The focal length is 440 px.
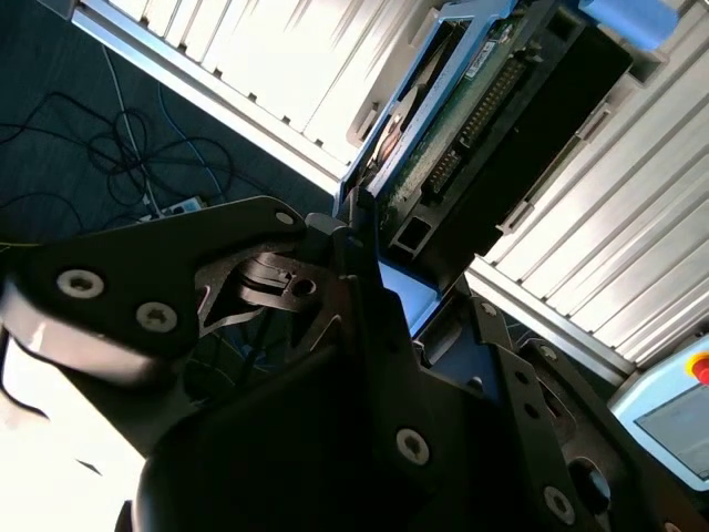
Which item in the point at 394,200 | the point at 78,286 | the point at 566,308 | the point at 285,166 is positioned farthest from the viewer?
the point at 285,166

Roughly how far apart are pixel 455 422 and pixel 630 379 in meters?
0.579

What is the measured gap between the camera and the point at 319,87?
42.8 centimetres

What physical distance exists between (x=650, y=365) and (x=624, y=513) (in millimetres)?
571

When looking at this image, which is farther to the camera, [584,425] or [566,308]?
[566,308]

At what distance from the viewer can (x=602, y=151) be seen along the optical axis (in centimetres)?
43.7

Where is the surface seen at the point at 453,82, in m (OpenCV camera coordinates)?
(0.031, -0.056, 0.134)

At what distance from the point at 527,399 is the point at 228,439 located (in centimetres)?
6.1

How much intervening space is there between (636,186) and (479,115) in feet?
1.392

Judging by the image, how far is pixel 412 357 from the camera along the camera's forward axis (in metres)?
0.086

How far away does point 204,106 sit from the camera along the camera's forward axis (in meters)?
0.442

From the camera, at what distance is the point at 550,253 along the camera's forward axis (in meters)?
0.491

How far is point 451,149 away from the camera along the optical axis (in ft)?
0.404

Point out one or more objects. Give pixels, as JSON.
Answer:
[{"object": "disk", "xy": [390, 137]}]

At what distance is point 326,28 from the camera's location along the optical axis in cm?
40.3

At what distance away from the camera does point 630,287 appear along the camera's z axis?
50.3 centimetres

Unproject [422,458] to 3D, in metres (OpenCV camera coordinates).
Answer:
(0.011, 0.030, 0.067)

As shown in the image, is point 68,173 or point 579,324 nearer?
point 579,324
